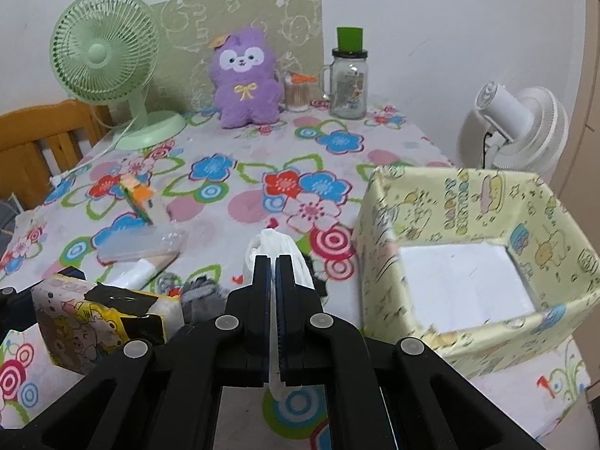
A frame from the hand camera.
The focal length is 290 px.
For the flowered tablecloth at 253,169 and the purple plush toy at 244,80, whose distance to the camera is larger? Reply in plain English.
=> Given the flowered tablecloth at 253,169 and the purple plush toy at 244,80, the farther one from the lens is the purple plush toy.
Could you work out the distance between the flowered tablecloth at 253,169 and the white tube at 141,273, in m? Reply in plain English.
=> In the real scene, the flowered tablecloth at 253,169 and the white tube at 141,273 are separated by 0.229 m, point to point.
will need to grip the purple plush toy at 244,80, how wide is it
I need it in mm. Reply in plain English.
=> The physical width of the purple plush toy at 244,80 comes out to 140 mm.
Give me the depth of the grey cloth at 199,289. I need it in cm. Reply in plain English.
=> In camera coordinates, the grey cloth at 199,289 has a depth of 21.8 cm.
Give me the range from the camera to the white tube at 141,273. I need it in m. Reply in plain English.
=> Measured from the camera, the white tube at 141,273 is 0.266 m away.
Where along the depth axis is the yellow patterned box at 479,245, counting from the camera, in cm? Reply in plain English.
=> The distance from the camera to the yellow patterned box at 479,245 is 25.1 cm.
